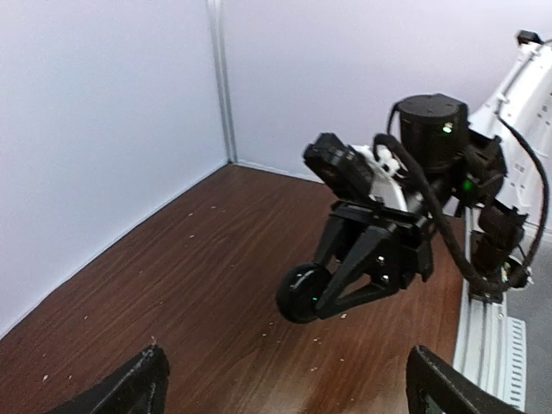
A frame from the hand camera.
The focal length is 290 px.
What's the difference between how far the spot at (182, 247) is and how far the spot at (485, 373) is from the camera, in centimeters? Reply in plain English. The spot at (182, 247) is farther by 27.1 centimetres.
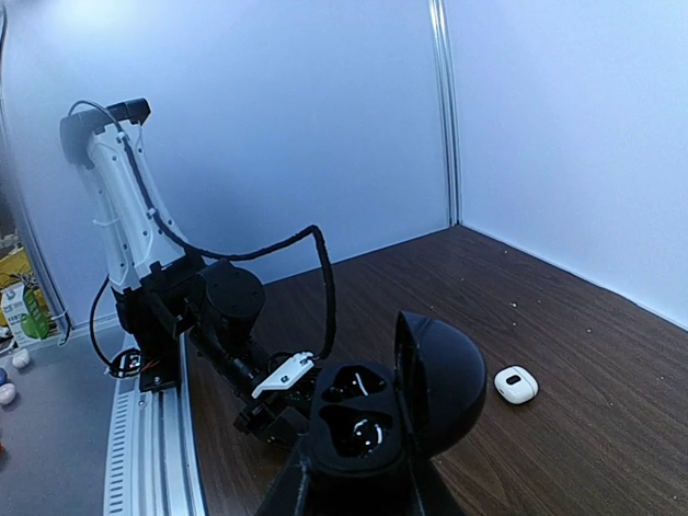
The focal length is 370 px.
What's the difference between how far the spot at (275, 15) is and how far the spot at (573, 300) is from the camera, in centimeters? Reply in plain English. The spot at (275, 15) is farther by 9.5 centimetres.
